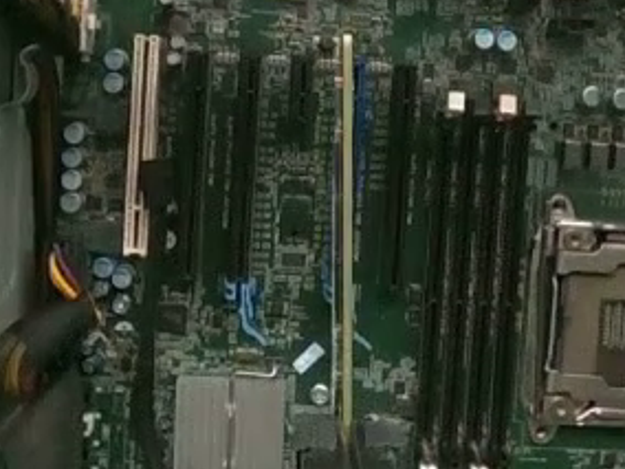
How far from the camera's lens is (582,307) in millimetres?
358

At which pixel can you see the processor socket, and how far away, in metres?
(621,324), 0.360 metres

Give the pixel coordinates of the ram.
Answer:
(348, 227)

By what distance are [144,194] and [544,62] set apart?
0.551 ft

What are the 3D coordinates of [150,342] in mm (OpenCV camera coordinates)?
(-65, 43, 350)

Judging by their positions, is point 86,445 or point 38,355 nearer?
point 38,355

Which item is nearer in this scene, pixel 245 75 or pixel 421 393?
pixel 245 75

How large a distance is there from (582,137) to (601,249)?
1.82 inches

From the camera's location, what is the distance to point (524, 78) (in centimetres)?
34.9

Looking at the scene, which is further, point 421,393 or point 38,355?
point 421,393

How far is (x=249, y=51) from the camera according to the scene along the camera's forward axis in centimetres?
34.2

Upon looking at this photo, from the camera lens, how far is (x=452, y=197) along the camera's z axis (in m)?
0.351

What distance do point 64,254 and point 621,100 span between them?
8.84 inches

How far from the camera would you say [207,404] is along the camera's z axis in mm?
350

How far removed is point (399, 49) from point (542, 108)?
63 mm

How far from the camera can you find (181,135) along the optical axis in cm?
34.3

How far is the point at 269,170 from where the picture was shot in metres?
0.349

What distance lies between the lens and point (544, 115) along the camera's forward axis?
1.152 ft

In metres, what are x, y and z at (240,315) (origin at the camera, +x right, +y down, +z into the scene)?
(-0.028, 0.031, 0.341)
